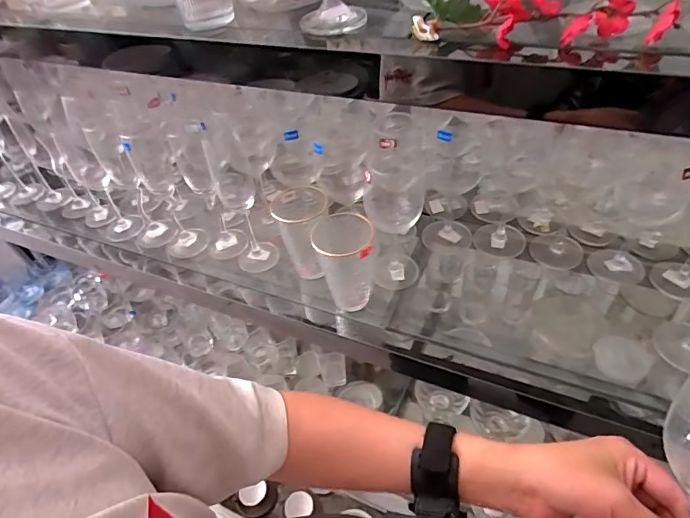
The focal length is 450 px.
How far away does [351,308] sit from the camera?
0.634 m

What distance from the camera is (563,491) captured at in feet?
0.989

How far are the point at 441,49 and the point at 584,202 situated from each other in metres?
0.432

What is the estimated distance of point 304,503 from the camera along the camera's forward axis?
118.9 cm

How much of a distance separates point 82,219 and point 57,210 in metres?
0.072

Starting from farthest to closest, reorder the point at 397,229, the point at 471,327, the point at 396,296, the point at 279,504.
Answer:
the point at 279,504
the point at 471,327
the point at 396,296
the point at 397,229

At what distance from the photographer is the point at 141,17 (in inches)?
22.75

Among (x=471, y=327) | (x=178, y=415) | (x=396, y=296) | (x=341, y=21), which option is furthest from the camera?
(x=471, y=327)

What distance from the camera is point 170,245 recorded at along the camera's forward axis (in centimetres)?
76.4

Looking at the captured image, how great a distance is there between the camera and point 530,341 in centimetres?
80.9

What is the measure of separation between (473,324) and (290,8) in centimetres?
73.5

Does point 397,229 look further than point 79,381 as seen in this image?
Yes

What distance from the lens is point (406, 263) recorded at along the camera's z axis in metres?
0.697

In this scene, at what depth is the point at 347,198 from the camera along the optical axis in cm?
63.3

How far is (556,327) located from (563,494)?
68.5 centimetres

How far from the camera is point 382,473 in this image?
13.88 inches

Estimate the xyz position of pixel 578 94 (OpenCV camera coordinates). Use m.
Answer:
(0.419, -0.296, 0.802)

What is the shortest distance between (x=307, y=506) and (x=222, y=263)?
78.9 cm

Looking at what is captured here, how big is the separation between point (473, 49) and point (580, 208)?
42.2cm

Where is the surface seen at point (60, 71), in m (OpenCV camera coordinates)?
(-0.527, -0.347, 0.827)

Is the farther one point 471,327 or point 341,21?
point 471,327

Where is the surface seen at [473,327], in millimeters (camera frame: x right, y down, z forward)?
(285, 152, 993)

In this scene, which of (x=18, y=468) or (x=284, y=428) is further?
(x=284, y=428)
